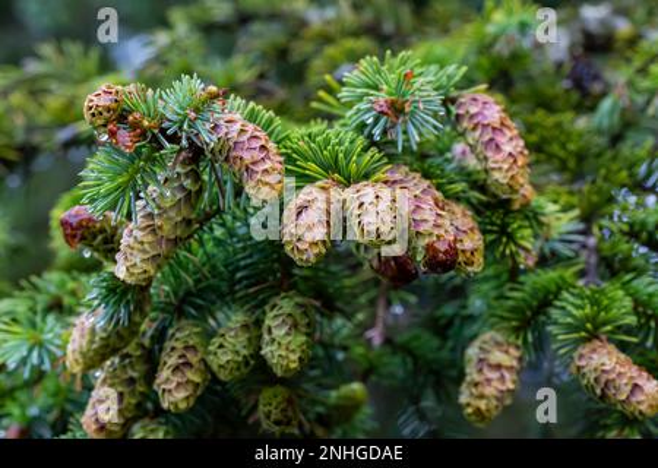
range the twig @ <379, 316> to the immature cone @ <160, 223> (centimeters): 14.5
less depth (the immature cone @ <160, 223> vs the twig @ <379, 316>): immature cone
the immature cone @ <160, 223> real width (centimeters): 2.1
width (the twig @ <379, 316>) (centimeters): 0.5
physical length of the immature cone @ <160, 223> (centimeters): 5.2
